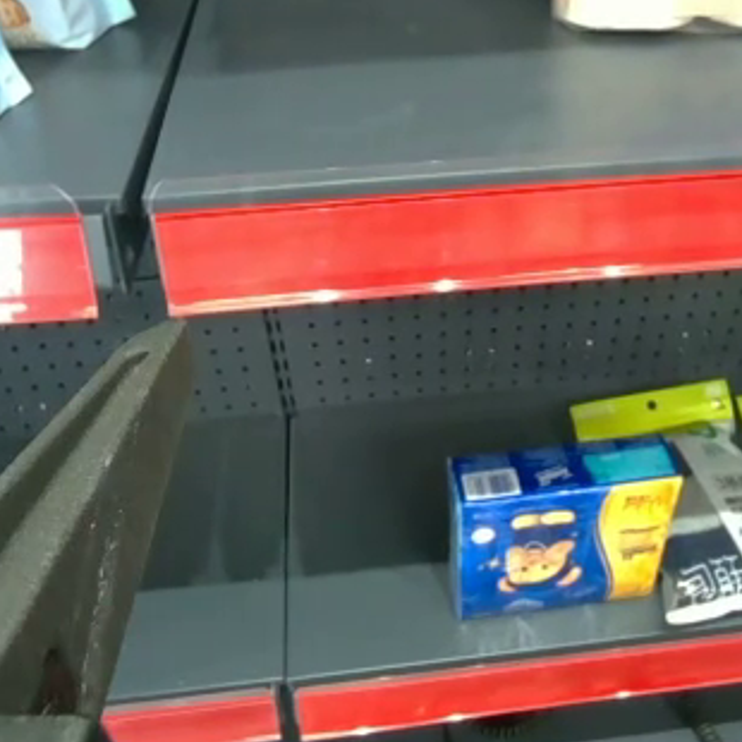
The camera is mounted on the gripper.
Prompt: 9 inches wide hole, the blue box pass or not
Response: yes

Prompt: what depth is the blue box at
Response: ~21.5 inches

